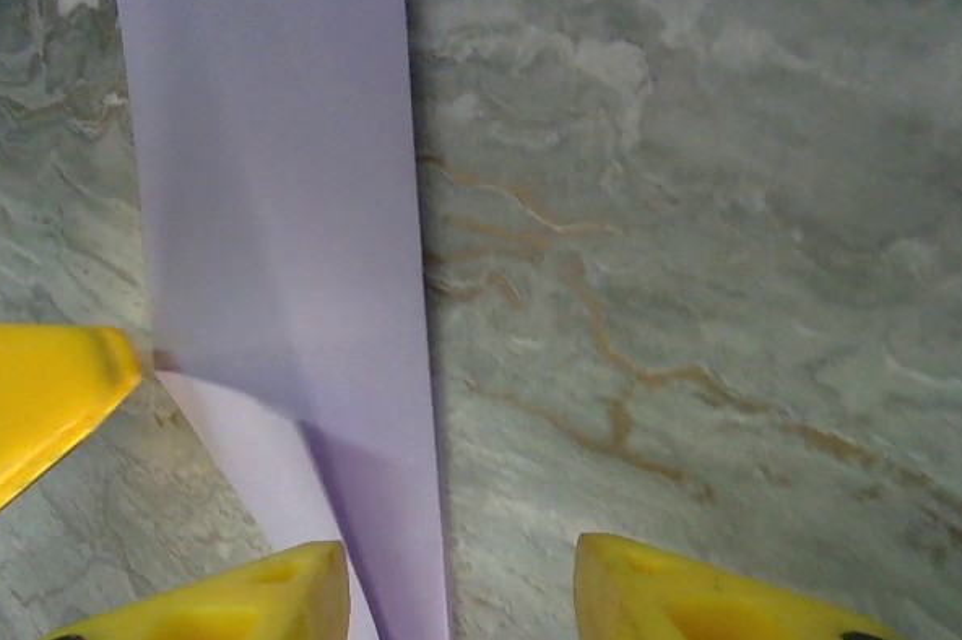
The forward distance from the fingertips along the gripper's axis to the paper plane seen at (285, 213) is 7.3 cm.
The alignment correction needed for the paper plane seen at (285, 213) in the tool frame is 4.0 cm left and 3.4 cm up.
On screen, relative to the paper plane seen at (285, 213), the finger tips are lower.
